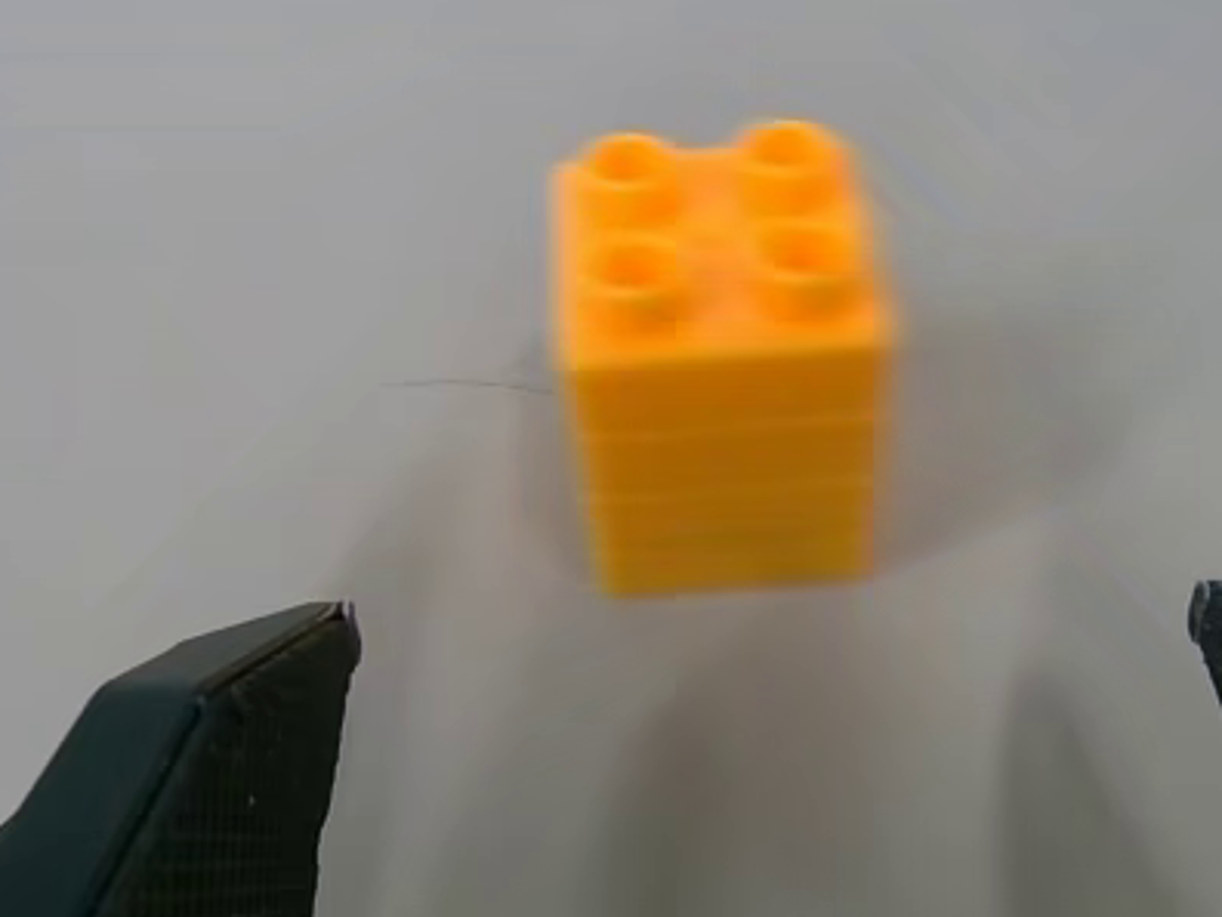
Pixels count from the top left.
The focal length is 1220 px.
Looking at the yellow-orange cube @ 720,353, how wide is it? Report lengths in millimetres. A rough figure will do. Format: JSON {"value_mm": 30}
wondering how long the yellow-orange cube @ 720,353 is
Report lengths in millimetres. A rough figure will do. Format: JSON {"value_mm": 47}
